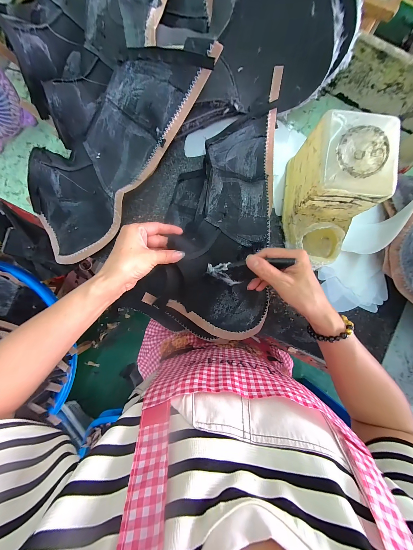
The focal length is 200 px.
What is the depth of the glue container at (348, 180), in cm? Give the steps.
Endpoints: (392, 115), (288, 247)
True span ≈ 26.7 cm
Span in pixels = sqrt((392 - 288)^2 + (247 - 115)^2) = 168 px
Depth = focal length * true span / span in pixels = 200 * 26.7 / 168 = 31.8 cm
